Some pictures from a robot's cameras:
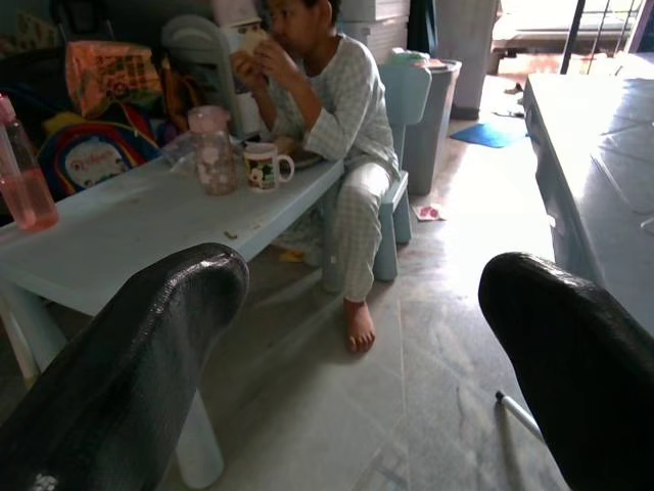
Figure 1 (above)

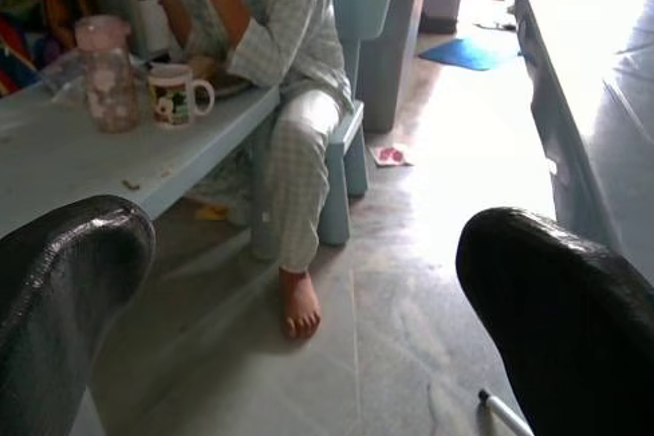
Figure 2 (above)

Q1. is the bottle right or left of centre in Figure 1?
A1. left

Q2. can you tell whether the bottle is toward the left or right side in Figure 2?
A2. left

